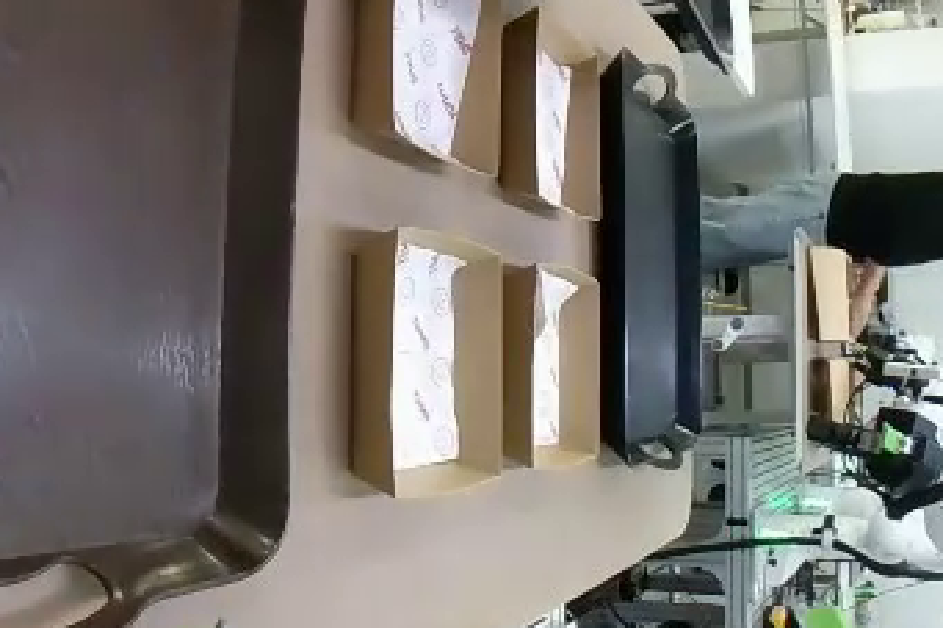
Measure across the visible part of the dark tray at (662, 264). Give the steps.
Physical size ≈ 40.2 cm
Opposite edges: (651, 67), (651, 463)
Apparent size = 463 - 67 = 396 px
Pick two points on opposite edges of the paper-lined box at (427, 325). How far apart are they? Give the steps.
Physical size ≈ 15.4 cm
Opposite edges: (427, 231), (427, 493)
Apparent size = 493 - 231 = 262 px
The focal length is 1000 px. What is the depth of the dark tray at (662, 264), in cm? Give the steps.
Distance from the camera = focal length · physical size / apparent size = 1000 · 40.2 / 396 = 101.5 cm
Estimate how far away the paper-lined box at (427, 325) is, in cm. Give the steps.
Distance from the camera = focal length · physical size / apparent size = 1000 · 15.4 / 262 = 58.8 cm
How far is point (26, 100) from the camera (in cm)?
32.4
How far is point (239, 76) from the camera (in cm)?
43.3
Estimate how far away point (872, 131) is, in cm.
381.8
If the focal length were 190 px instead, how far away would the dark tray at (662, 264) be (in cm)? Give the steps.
Distance from the camera = focal length · physical size / apparent size = 190 · 40.2 / 396 = 19.3 cm
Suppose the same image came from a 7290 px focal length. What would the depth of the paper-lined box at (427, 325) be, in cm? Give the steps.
Distance from the camera = focal length · physical size / apparent size = 7290 · 15.4 / 262 = 428.5 cm
